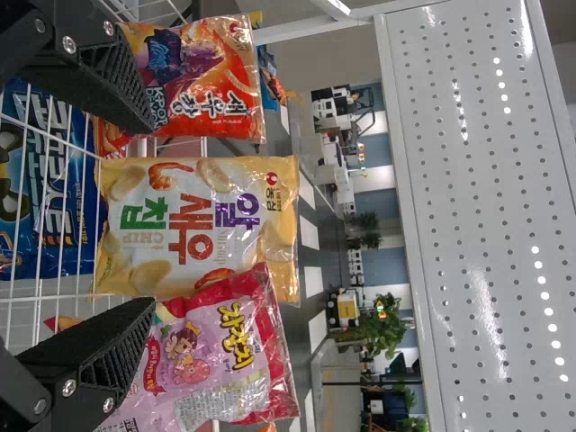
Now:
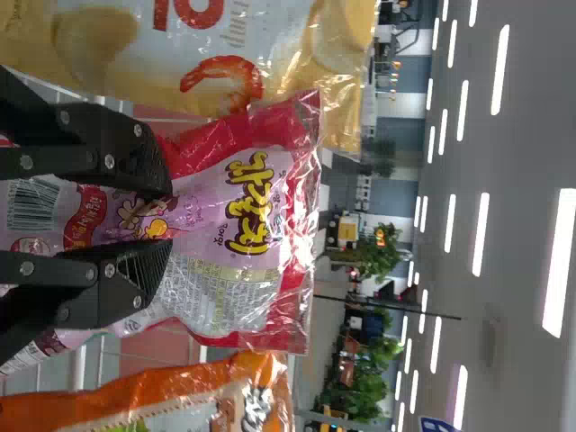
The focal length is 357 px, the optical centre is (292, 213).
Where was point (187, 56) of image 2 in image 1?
[197, 273]
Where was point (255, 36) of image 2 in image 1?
[231, 256]
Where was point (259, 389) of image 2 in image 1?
out of view
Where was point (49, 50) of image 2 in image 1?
[126, 282]
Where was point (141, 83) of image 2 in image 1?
[174, 289]
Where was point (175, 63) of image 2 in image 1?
[191, 277]
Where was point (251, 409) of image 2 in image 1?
out of view
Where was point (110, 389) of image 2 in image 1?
out of view
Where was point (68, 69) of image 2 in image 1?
[135, 289]
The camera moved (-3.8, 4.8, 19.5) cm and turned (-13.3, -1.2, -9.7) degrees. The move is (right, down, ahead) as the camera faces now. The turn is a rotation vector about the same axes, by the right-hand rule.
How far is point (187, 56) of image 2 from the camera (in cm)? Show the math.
In image 1: (197, 273)
Lens distortion: small
Corrected for the turn = (197, 273) rotated by (13.3, 1.2, 9.7) degrees = (204, 174)
Disparity in y = 174 − 56 = 118 px
Pixels from centre = 174 − 213 = -39 px
Depth = (focal length × move down − pixels from centre × move ahead) ÷ disparity = (357 × 4.8 − (-39) × 19.5) ÷ 118 = (1713.6 − (-760.5)) ÷ 118 = 2474.1 ÷ 118 = 21.0 cm
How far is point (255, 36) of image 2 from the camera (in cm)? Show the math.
In image 1: (231, 256)
Lens distortion: small
Corrected for the turn = (231, 256) rotated by (13.3, 1.2, 9.7) degrees = (239, 163)
Disparity in y = 163 − 36 = 127 px
Pixels from centre = 163 − 213 = -50 px
Depth = (focal length × move down − pixels from centre × move ahead) ÷ disparity = (357 × 4.8 − (-50) × 19.5) ÷ 127 = (1713.6 − (-975)) ÷ 127 = 2688.6 ÷ 127 = 21.2 cm
